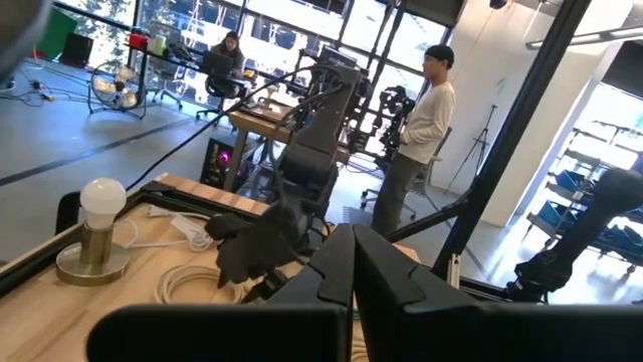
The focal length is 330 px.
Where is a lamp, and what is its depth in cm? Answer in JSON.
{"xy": [92, 261], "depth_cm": 50.3}
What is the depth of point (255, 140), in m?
2.87
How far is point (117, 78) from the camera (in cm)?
384.3
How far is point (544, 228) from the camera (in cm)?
418.0
